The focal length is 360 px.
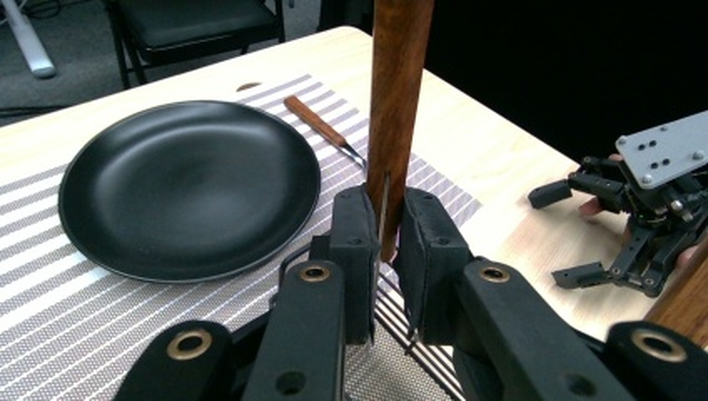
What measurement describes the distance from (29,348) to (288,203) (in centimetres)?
20.2

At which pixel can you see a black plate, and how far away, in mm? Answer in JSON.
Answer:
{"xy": [189, 186], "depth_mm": 330}

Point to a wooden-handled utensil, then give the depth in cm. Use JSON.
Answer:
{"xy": [398, 101], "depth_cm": 8.0}

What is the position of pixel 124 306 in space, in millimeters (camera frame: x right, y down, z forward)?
(-167, 77, 261)

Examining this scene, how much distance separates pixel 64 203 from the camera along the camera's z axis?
279 mm

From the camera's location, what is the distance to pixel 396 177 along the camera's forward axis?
0.095 meters

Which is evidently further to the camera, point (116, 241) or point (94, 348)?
point (116, 241)

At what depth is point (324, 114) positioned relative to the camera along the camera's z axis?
0.437 meters

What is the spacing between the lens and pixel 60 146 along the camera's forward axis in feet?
1.142

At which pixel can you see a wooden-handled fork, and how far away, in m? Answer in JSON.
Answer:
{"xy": [324, 127], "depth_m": 0.407}

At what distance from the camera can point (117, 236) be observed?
28.3cm

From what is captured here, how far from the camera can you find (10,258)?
10.68 inches

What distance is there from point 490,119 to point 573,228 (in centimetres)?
18.2

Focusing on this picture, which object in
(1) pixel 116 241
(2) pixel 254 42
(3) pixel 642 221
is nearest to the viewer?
(1) pixel 116 241

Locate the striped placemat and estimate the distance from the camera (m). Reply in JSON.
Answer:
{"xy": [52, 326], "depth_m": 0.246}

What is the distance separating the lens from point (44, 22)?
1611 mm

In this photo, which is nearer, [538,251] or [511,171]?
[538,251]

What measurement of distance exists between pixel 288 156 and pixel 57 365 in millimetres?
234

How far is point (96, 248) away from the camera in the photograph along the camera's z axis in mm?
264

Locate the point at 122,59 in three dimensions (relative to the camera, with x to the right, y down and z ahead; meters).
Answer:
(-0.701, -0.428, 1.088)
